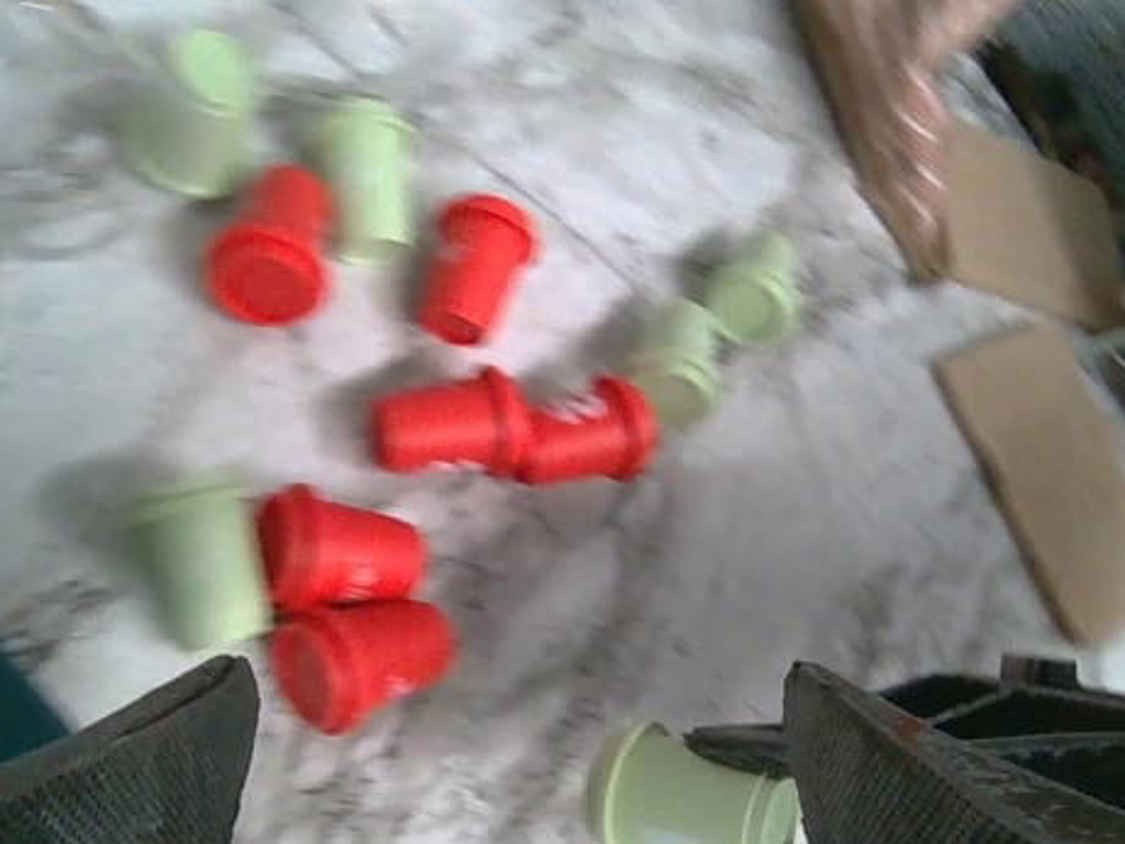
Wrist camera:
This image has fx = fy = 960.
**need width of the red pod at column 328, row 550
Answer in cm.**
2.6 cm.

